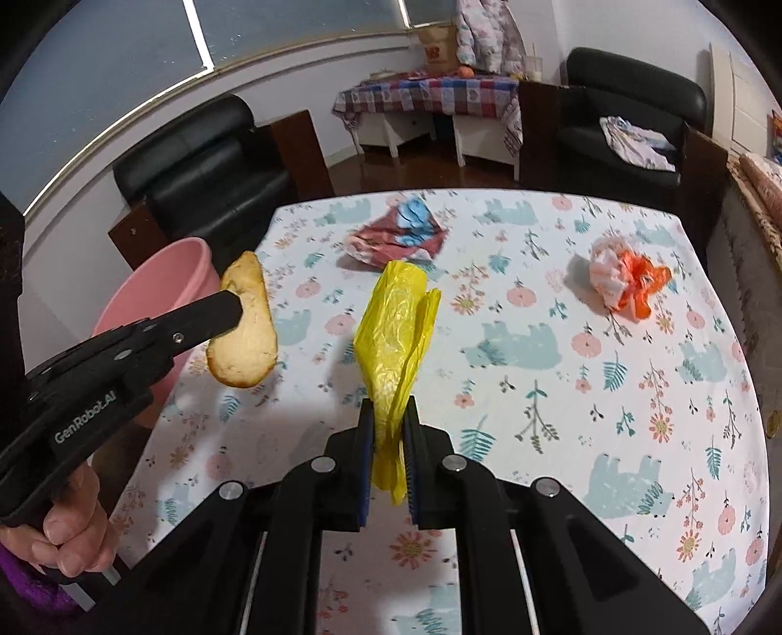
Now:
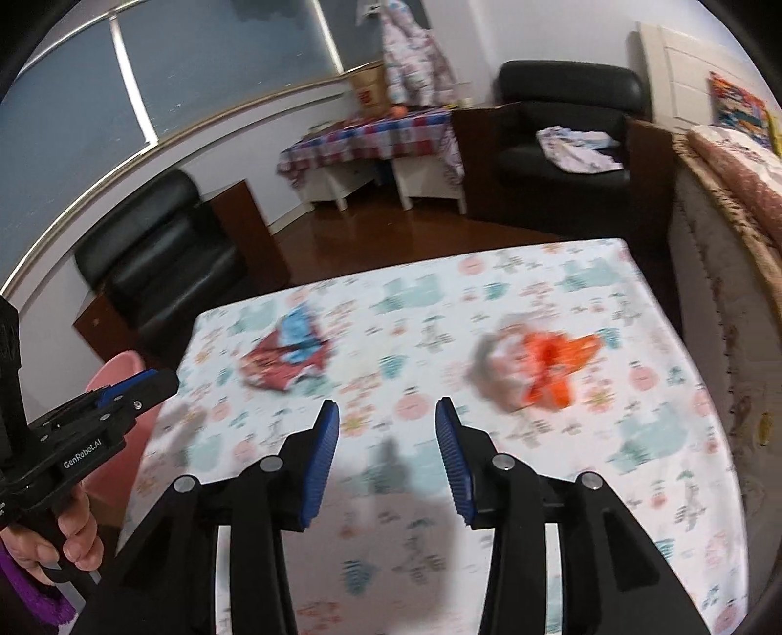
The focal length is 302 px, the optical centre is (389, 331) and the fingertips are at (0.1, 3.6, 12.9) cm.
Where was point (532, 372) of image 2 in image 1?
[626, 280]
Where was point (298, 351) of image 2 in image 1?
[410, 236]
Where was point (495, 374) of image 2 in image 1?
[596, 277]
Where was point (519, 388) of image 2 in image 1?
[616, 290]
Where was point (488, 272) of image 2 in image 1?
[574, 211]
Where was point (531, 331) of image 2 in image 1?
[624, 248]
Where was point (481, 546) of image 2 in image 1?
[587, 419]
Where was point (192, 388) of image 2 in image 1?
[273, 269]
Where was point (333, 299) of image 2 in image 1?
[435, 205]
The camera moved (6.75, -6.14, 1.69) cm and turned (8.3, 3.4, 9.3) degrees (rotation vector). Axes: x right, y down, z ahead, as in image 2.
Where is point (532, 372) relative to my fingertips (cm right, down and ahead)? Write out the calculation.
Match in image 1: (626, 280)
Lens distortion: too large to triangulate
Depth by eye: about 15.6 cm
Right of the camera: about 8.1 cm
Down from the camera: about 2.3 cm
From the fingertips = (right, down, depth) - fingertips = (8.1, 2.3, 15.6) - (0.1, 3.6, 12.9) = (8.0, -1.3, 2.7) cm
Between the fingers? no
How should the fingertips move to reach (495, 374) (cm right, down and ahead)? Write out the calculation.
Match in image 1: (596, 277)
Lens distortion: too large to triangulate
Depth by eye: about 17.6 cm
Right of the camera: about 6.5 cm
Down from the camera: about 2.6 cm
From the fingertips = (right, down, depth) - fingertips = (6.5, 2.6, 17.6) - (0.1, 3.6, 12.9) = (6.4, -1.0, 4.7) cm
Between the fingers? no
